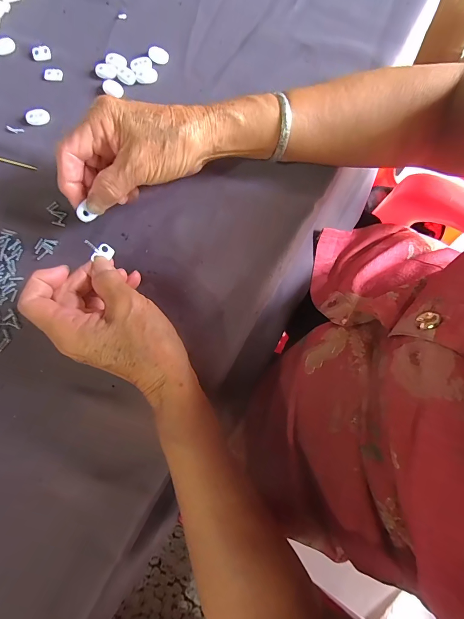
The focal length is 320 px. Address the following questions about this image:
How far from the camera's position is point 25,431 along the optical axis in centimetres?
27.1

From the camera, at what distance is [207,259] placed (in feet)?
0.992

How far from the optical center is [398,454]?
20.0 centimetres

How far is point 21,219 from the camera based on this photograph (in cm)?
30.6

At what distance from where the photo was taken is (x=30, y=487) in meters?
0.263

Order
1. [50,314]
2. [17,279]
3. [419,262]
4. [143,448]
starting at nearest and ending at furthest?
[50,314] → [143,448] → [17,279] → [419,262]

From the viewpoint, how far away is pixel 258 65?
13.76 inches

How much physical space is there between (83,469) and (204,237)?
22.4cm

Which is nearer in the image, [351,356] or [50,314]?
[50,314]

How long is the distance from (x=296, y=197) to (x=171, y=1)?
28.1 cm

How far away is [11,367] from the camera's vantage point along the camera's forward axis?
281 mm

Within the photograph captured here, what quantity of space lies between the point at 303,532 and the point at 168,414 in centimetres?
21.1

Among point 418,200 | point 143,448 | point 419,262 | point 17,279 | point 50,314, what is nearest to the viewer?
point 50,314

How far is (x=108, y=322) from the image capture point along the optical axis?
0.743 ft

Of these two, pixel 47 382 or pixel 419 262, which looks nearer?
pixel 47 382

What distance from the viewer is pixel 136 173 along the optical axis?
250mm

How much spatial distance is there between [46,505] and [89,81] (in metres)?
0.411

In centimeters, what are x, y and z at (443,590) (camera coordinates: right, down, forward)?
(9.0, 11.9, 13.7)

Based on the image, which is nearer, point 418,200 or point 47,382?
point 47,382

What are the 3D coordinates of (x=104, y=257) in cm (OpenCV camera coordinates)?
(-10.3, -4.2, 26.3)

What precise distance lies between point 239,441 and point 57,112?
0.391 metres

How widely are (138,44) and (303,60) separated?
0.184 metres

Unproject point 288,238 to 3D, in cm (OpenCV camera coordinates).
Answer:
(5.3, -6.7, 30.6)
